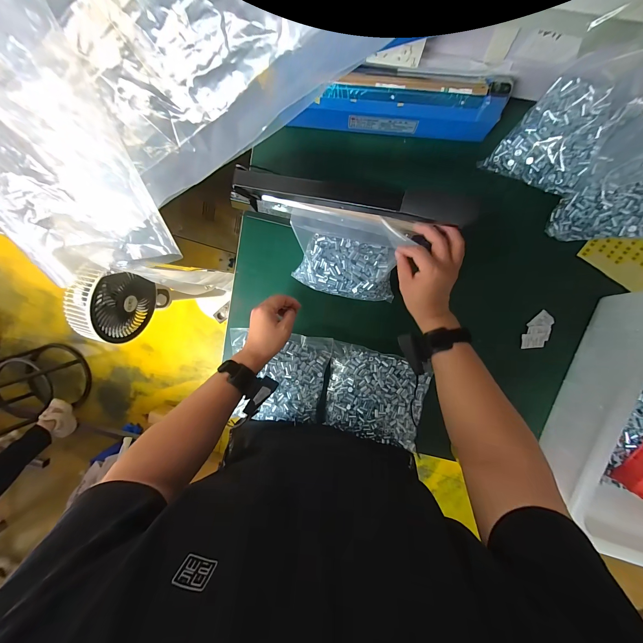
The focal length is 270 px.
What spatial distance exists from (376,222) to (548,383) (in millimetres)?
512

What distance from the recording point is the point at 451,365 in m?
0.389

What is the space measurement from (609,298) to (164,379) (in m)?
1.708

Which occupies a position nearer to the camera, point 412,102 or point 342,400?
point 412,102

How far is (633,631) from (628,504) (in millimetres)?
577

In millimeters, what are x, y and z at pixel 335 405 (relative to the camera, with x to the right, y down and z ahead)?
(32, 186, 608)

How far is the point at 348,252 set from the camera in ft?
1.655

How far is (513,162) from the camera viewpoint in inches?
19.78

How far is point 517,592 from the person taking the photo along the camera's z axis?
285 millimetres

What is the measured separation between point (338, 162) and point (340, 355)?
0.450 meters

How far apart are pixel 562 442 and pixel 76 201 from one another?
74.9 cm

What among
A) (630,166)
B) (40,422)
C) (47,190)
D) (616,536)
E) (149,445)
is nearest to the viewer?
(47,190)

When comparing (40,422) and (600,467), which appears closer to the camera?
(600,467)

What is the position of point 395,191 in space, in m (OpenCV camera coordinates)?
(0.183, -0.320, 0.672)

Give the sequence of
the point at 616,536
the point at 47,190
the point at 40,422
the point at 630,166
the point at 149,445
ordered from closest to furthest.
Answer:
the point at 47,190, the point at 149,445, the point at 630,166, the point at 616,536, the point at 40,422

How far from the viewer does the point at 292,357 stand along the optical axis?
605 mm

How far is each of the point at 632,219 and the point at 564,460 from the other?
0.440 m

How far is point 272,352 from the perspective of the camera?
0.469 m

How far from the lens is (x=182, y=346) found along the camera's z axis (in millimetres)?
1397

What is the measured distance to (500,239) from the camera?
53.5 centimetres

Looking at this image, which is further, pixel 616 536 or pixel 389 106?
pixel 616 536

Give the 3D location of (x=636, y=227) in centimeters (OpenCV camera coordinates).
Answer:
(53.5, -15.9, 46.4)

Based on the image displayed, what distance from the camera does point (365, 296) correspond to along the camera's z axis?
0.539m
